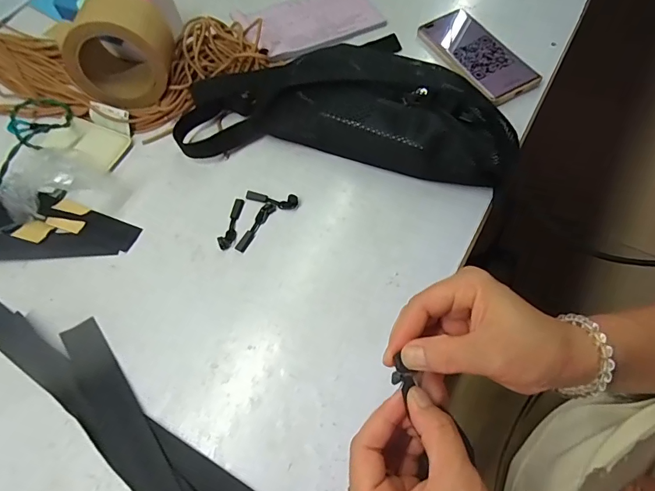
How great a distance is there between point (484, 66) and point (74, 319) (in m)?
0.540

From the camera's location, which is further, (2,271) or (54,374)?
(2,271)

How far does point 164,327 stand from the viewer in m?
0.389

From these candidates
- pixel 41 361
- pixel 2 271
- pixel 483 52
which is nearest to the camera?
pixel 41 361

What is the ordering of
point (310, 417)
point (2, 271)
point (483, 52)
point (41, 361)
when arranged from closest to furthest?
1. point (310, 417)
2. point (41, 361)
3. point (2, 271)
4. point (483, 52)

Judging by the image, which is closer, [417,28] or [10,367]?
[10,367]

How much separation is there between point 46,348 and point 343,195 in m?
0.320

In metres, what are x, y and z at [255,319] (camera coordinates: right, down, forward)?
(-0.067, 0.069, 0.386)

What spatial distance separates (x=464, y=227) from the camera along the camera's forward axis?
0.417m

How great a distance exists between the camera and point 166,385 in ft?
1.197

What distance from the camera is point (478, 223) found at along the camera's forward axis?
416mm

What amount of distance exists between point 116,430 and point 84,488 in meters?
0.045

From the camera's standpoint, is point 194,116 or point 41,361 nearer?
point 41,361

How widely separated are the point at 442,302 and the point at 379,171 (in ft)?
0.740

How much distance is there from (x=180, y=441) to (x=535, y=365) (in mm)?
280

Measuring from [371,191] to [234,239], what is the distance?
0.156m

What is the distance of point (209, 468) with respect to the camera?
0.331 metres

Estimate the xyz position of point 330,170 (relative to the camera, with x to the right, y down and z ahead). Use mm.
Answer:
(4, -84, 462)

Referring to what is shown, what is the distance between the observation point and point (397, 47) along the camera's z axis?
54.2cm

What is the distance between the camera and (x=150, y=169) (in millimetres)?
478

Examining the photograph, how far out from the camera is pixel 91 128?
0.501 m

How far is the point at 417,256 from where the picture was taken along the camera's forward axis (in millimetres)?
411

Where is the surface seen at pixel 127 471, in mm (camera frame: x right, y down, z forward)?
(-159, 181, 332)
